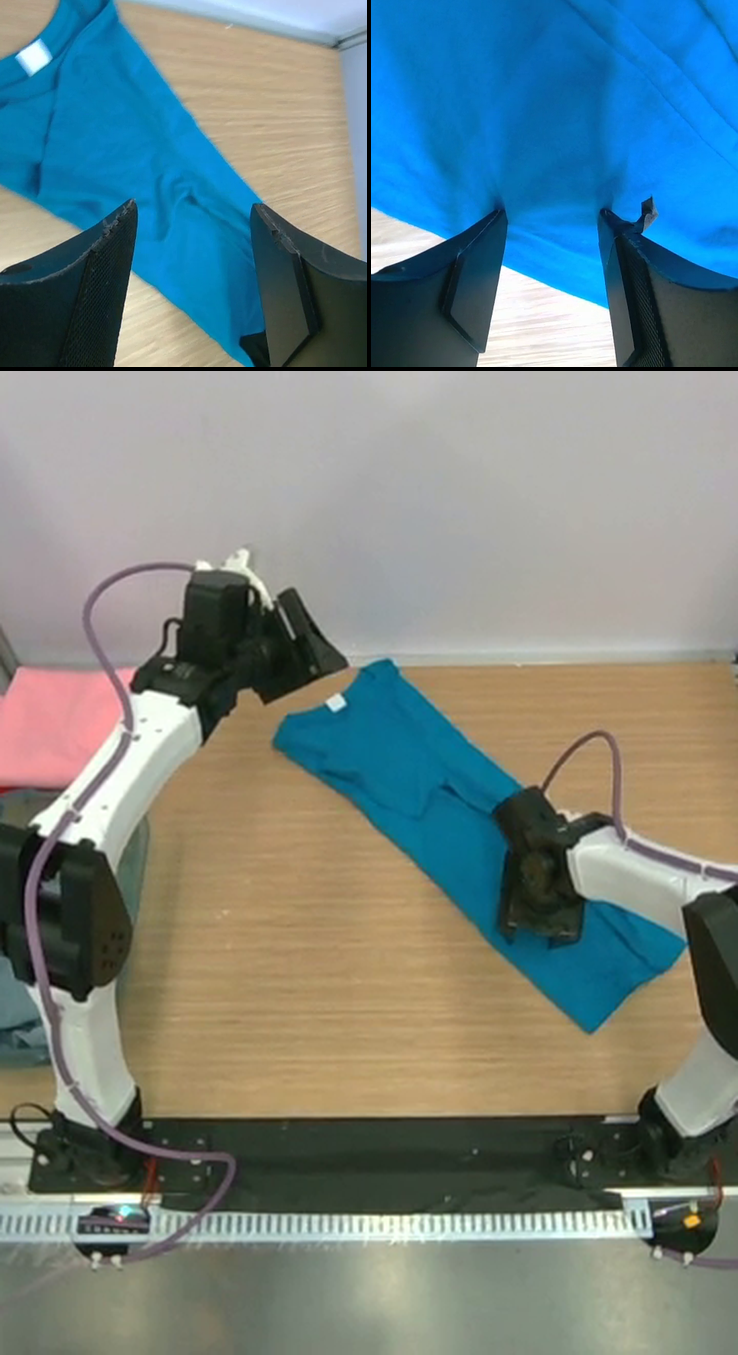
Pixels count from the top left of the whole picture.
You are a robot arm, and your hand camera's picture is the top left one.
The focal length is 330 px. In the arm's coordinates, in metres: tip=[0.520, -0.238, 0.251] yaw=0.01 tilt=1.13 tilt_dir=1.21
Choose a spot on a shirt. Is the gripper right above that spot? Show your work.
Shirt: pixel (102, 150)
Spot straight below the gripper: (58, 209)
Error right in the image ≈ 0.042 m
Error up in the image ≈ 0.065 m
Image right, in the arm's axes = (cos(yaw), sin(yaw)) = (cos(0.01), sin(0.01)) = (1.000, 0.010)
Image up, in the arm's axes = (-sin(yaw), cos(yaw)) = (-0.010, 1.000)
Move = error right × image right + error up × image up = 0.042 × (1.000, 0.010) + 0.065 × (-0.010, 1.000) = (0.041, 0.065) m
Target = tip + move = (0.520, -0.238) + (0.041, 0.065) = (0.561, -0.173) m
Distance to move = √(0.041² + 0.065²) = 0.077 m
Lined up (within 0.02 m)? 0.077 ≥ 0.02, so no
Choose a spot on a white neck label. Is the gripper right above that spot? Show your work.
White neck label: pixel (34, 56)
Spot straight below the gripper: (58, 209)
Error right in the image ≈ -0.031 m
Error up in the image ≈ 0.153 m
Image right, in the arm's axes = (cos(yaw), sin(yaw)) = (cos(0.01), sin(0.01)) = (1.000, 0.010)
Image up, in the arm's axes = (-sin(yaw), cos(yaw)) = (-0.010, 1.000)
Move = error right × image right + error up × image up = -0.031 × (1.000, 0.010) + 0.153 × (-0.010, 1.000) = (-0.033, 0.153) m
Target = tip + move = (0.520, -0.238) + (-0.033, 0.153) = (0.487, -0.085) m
Distance to move = √((-0.033)² + 0.153²) = 0.157 m
Lined up (within 0.02 m)? 0.157 ≥ 0.02, so no
